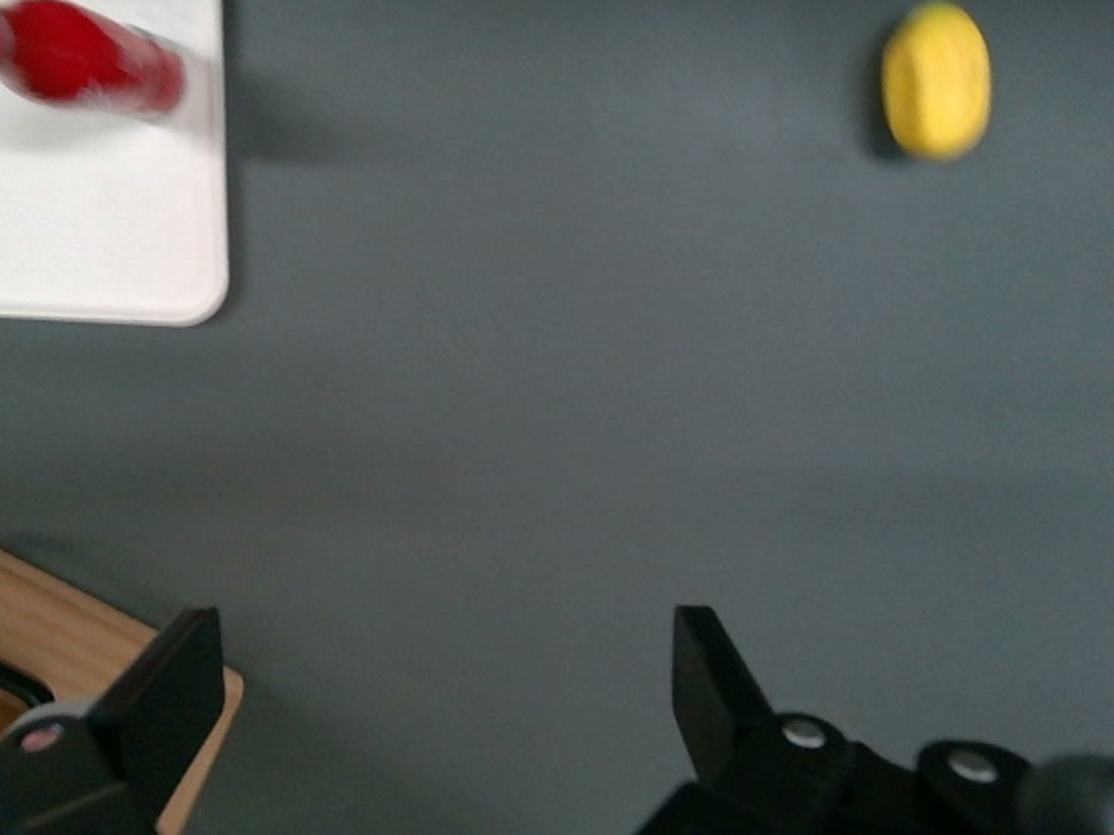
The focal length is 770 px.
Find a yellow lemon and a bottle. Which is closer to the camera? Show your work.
Yellow lemon: pixel (935, 74), depth ≈ 44.0 cm
Bottle: pixel (50, 48), depth ≈ 33.8 cm
Comparison: 33.8 < 44.0
Closer: bottle
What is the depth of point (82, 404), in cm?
52.1
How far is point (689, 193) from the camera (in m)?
0.50
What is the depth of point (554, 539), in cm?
55.6
